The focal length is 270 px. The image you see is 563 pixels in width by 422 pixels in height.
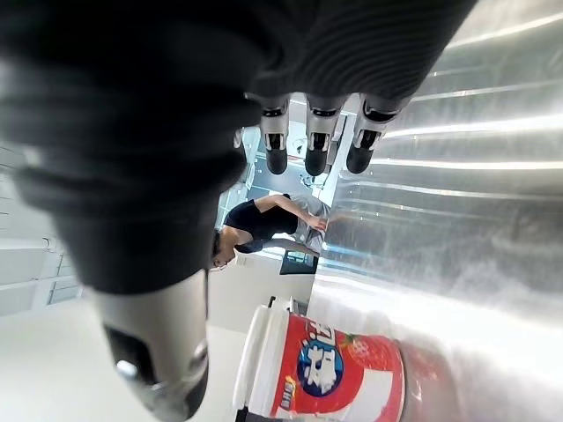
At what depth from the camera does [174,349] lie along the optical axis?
68 millimetres

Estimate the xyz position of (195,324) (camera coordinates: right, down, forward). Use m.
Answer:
(-0.023, 0.031, 0.071)

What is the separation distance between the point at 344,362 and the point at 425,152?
190mm

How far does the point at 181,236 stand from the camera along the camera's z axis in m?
0.06

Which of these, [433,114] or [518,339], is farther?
[433,114]

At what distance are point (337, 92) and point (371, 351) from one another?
0.496ft

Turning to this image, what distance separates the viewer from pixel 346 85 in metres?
0.09

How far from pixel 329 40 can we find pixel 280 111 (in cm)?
7.4

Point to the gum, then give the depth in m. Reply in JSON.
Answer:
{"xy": [326, 369], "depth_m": 0.147}

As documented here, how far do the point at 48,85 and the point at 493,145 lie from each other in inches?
7.97

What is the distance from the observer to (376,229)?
0.32 m

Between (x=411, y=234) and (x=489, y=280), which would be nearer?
(x=489, y=280)

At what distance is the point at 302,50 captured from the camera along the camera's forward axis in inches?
2.68

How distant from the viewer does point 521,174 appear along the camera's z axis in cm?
13.6

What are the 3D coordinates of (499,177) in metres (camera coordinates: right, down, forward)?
(0.122, -0.019, 0.152)

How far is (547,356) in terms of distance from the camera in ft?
0.34

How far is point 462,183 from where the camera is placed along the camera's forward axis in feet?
0.60

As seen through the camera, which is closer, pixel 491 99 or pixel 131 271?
pixel 131 271
